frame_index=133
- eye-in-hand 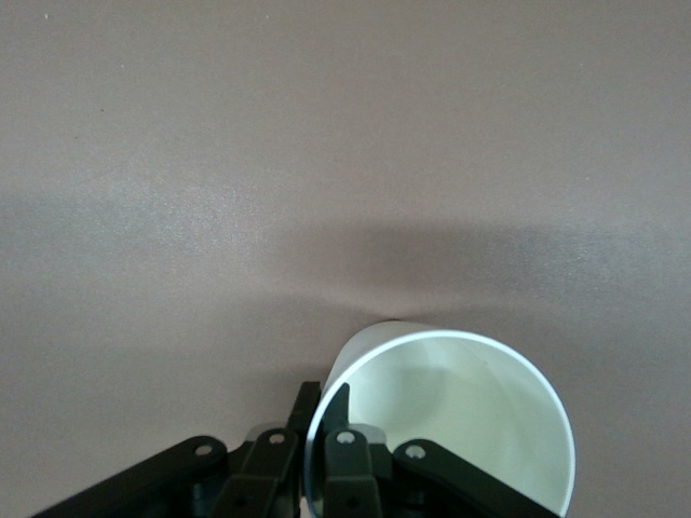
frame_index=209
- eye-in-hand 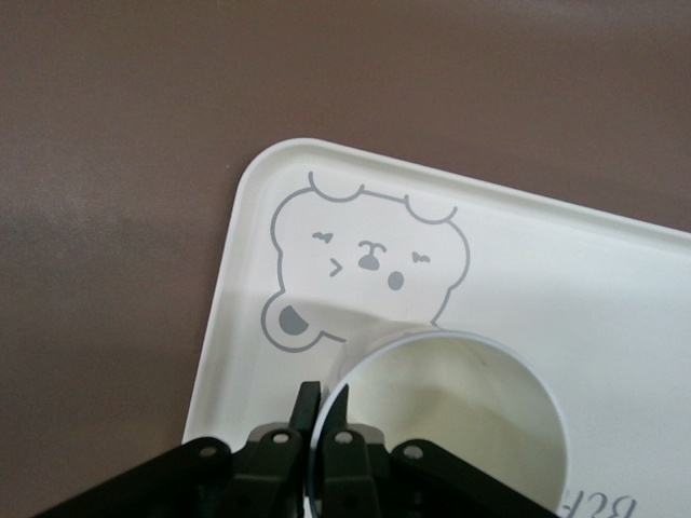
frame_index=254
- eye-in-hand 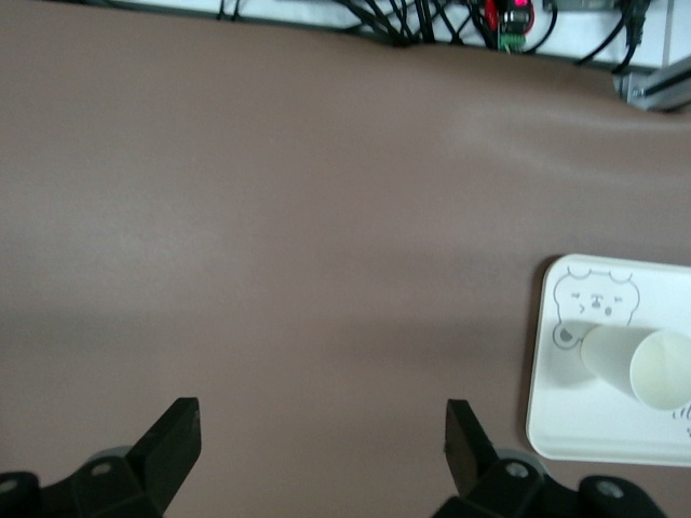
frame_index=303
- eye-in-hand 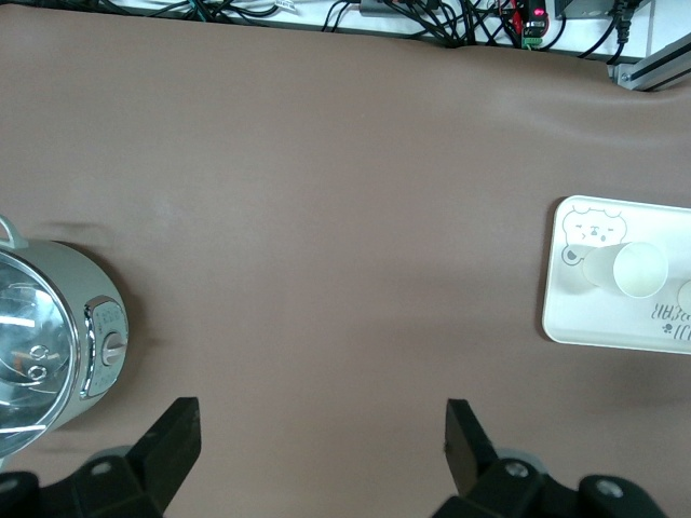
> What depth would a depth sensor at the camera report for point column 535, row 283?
Approx. 62.7 cm.
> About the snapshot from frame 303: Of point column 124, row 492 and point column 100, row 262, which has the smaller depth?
Point column 124, row 492.
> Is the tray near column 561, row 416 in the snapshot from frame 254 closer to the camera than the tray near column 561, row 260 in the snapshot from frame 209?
Nope.
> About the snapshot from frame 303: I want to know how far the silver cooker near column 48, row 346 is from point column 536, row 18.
Approx. 79.8 cm.
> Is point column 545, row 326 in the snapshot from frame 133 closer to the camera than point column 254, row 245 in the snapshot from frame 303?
Yep.
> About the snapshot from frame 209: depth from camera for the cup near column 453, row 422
Approx. 19.0 cm.
